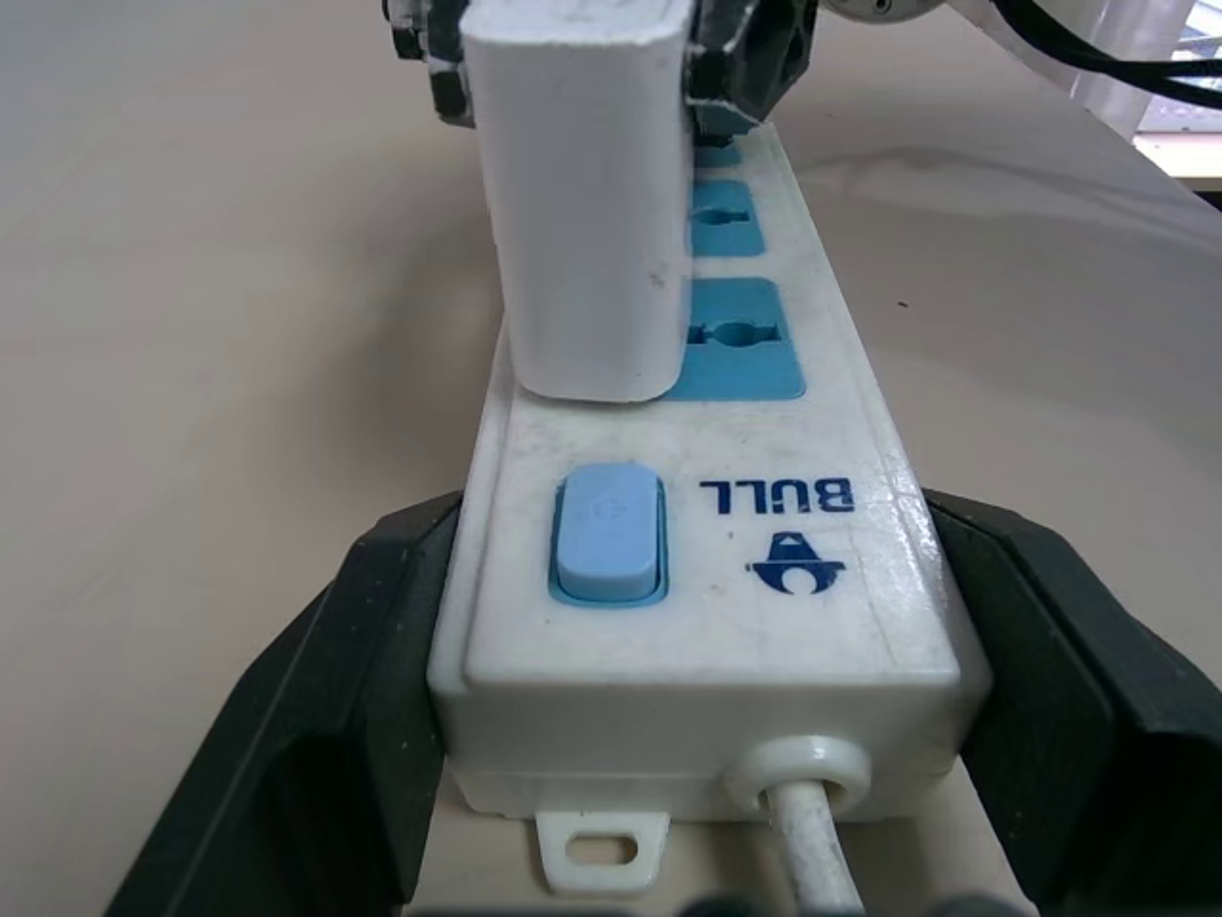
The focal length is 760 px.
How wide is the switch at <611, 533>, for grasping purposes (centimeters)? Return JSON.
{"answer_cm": 1.2}
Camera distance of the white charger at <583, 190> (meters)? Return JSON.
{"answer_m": 0.076}
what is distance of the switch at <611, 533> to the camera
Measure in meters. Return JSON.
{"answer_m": 0.083}
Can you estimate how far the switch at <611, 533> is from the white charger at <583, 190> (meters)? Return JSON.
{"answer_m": 0.036}
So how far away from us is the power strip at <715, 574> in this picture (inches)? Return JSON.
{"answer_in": 3.2}
